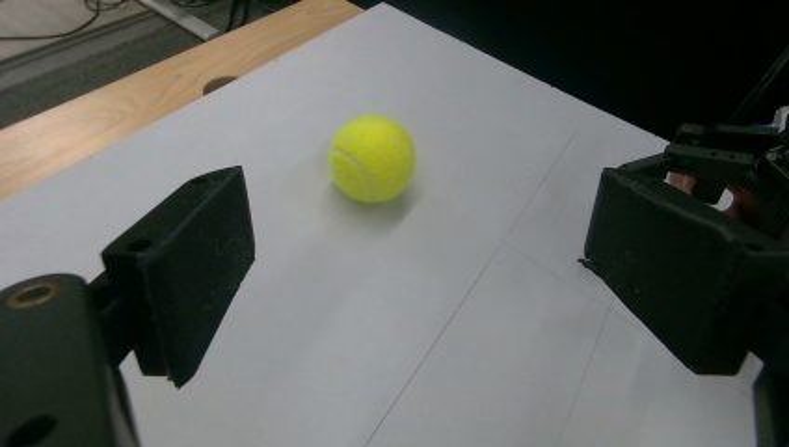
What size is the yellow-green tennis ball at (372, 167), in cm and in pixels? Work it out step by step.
Real size ≈ 6.3 cm
Edge pixels: (372, 116), (372, 202)
Size in pixels = 202 - 116 = 86 px
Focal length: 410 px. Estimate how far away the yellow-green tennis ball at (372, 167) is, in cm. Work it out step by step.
Distance from the camera = focal length * real size / size in pixels = 410 * 6.3 / 86 = 30.0 cm
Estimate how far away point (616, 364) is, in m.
0.277
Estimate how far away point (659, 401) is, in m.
0.266
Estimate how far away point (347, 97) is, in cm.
41.1
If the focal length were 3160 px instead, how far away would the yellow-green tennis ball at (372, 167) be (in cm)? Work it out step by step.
Distance from the camera = focal length * real size / size in pixels = 3160 * 6.3 / 86 = 231.5 cm
